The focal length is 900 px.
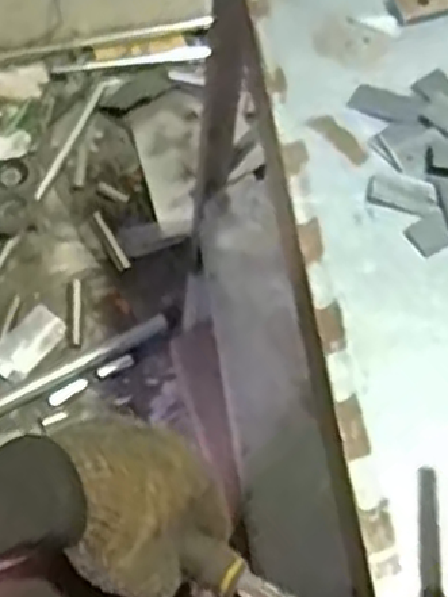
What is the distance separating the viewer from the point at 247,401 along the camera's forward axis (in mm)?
978

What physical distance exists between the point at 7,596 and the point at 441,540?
24.8 cm

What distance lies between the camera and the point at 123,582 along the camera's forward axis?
46.7cm

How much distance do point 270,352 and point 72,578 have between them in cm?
50.5

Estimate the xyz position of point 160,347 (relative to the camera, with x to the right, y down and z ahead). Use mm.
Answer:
(-80, 61, 1110)

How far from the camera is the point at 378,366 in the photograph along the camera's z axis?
1.845 feet

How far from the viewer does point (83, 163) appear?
1.24 metres

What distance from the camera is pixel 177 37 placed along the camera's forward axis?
1353mm

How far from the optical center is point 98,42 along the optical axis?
1.33m

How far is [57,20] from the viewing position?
1.29 m

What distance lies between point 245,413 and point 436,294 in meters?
0.41

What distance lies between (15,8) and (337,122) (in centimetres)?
76.8

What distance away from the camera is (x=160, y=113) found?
1.29 m

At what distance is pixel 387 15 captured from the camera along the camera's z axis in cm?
70.5

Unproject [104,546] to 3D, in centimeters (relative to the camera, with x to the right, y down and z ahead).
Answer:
(-6.2, 12.9, 45.8)

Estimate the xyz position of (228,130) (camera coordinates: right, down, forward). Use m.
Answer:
(0.003, -0.184, 1.007)
